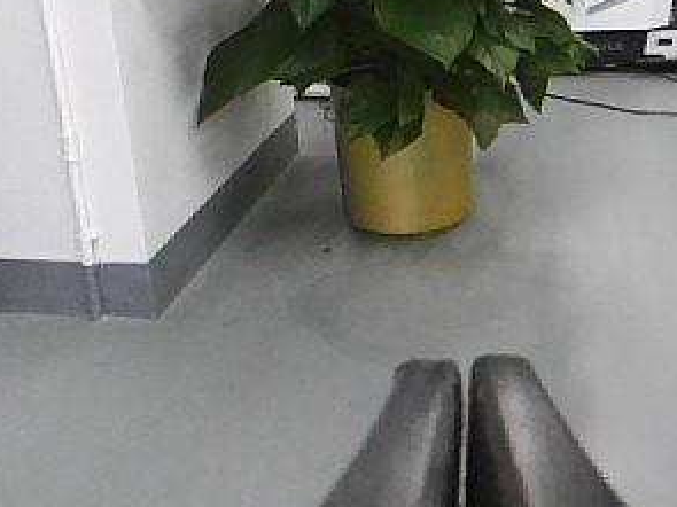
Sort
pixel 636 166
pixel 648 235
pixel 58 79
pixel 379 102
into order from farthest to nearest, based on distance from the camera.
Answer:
pixel 636 166 > pixel 648 235 > pixel 379 102 > pixel 58 79

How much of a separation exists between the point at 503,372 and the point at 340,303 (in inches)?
81.23

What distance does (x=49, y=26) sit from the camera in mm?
1987

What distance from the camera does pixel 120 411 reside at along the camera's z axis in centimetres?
190.8

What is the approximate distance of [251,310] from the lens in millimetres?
2177

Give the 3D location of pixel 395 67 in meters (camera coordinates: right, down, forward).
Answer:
(0.108, -0.360, 2.181)

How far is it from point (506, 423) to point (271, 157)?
8.714ft

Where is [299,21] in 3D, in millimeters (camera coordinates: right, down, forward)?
(-72, -417, 2033)

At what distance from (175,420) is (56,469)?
0.189m

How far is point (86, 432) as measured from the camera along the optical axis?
186.2cm

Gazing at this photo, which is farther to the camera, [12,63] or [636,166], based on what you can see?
[636,166]

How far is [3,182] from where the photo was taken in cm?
216.0

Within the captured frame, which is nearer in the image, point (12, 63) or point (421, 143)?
point (12, 63)

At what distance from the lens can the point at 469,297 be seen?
215.4 centimetres

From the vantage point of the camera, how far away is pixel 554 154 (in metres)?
2.801

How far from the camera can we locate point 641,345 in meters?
1.953

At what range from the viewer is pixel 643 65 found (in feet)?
11.237

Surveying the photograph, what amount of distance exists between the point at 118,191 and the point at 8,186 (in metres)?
0.212

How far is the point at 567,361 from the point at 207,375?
611mm

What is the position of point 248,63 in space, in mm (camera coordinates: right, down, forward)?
(-177, -374, 2235)

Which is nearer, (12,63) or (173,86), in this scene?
(12,63)

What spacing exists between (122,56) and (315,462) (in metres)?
0.789

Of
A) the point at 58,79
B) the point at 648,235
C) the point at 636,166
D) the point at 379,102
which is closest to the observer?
the point at 58,79
